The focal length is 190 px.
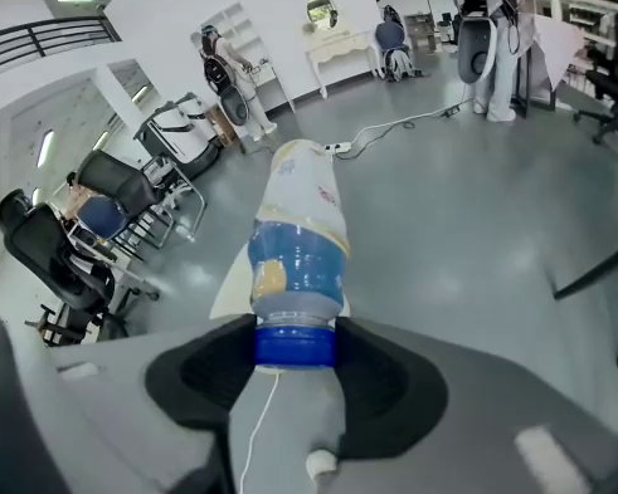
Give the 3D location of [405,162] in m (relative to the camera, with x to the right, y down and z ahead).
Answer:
(0.586, -0.488, 1.009)

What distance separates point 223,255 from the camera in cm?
115.7

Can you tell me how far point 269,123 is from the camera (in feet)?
7.238

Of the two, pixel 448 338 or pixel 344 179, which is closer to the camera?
pixel 448 338

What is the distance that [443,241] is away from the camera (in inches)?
27.24

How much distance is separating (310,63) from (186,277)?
346.1 centimetres

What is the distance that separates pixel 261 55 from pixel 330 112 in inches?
66.98

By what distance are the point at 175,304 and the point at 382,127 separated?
79.33 inches

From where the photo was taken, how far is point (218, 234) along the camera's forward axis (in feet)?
4.306

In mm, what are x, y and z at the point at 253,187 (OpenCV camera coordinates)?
(-465, -494, 1507)

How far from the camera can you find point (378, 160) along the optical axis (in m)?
1.117

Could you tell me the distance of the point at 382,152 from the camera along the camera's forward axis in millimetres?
1144

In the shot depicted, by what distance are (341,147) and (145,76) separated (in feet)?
19.440

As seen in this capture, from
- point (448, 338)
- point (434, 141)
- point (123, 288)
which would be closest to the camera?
point (448, 338)

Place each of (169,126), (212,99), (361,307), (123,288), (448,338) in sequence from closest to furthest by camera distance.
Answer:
(448,338) < (361,307) < (123,288) < (169,126) < (212,99)

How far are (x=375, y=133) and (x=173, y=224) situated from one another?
214.5 centimetres

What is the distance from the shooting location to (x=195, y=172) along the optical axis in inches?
92.35

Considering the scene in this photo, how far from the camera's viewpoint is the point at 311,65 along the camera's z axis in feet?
7.538

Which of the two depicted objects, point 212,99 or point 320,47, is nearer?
point 320,47

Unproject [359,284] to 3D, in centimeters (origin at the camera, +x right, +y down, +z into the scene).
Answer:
(19.7, 14.9, 74.2)

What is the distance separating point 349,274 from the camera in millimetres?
781

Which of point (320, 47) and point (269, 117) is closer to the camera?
point (320, 47)

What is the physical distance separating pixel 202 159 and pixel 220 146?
2.287 ft
